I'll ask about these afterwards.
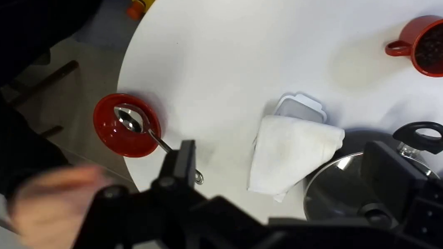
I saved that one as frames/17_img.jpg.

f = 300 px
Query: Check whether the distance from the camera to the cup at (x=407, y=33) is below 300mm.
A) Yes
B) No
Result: B
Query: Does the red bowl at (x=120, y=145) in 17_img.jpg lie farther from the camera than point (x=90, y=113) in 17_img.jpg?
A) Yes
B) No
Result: B
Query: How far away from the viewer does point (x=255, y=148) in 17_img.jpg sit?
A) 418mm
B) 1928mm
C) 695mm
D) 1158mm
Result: C
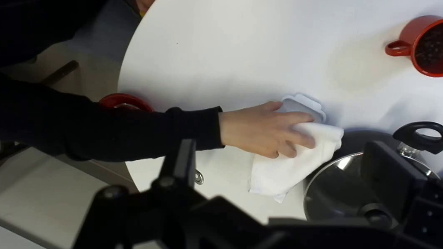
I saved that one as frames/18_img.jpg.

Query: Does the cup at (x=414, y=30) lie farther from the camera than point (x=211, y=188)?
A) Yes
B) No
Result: B
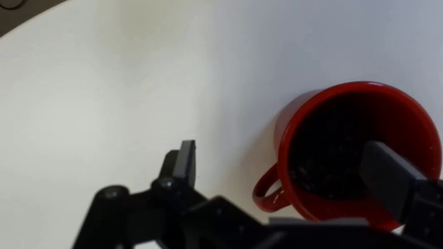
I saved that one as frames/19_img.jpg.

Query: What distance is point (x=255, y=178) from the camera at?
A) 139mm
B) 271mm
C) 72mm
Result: B
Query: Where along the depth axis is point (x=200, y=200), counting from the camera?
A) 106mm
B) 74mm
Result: A
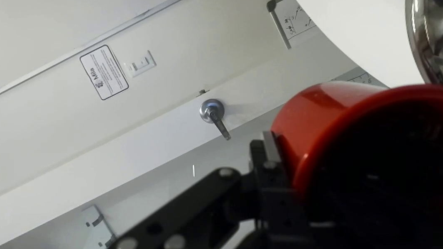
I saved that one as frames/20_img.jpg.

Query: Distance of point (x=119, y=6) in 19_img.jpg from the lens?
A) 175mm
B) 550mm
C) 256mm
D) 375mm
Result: C
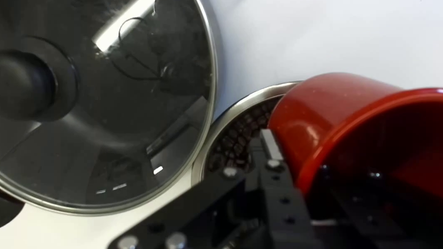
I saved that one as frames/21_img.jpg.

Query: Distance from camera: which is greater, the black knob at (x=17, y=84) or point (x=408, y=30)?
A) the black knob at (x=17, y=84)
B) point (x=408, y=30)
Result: B
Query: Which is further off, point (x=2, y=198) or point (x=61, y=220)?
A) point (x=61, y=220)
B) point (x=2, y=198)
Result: A
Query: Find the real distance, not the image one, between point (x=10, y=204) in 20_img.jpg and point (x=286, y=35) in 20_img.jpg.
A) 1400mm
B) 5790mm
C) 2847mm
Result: A
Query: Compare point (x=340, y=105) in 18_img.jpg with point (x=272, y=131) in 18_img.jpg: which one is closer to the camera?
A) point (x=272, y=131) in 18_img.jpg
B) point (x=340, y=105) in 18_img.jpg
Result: A
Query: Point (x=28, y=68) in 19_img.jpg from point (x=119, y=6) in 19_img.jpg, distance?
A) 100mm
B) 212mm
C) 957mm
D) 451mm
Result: A
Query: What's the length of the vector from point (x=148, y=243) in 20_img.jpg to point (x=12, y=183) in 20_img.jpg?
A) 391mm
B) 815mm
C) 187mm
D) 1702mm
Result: D
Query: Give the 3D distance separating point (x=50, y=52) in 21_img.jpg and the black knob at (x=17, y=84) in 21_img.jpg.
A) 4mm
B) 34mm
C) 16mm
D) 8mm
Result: B
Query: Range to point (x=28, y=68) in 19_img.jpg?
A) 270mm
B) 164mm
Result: A
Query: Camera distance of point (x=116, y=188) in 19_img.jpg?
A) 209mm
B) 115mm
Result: B
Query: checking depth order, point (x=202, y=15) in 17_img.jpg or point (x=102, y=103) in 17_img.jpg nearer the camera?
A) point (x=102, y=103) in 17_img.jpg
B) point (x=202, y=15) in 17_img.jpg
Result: B
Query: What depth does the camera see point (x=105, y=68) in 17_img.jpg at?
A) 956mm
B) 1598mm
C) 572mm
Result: B
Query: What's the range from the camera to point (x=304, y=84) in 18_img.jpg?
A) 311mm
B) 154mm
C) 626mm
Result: C
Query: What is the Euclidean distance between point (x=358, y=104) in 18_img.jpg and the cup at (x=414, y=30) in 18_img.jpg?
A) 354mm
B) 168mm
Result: B
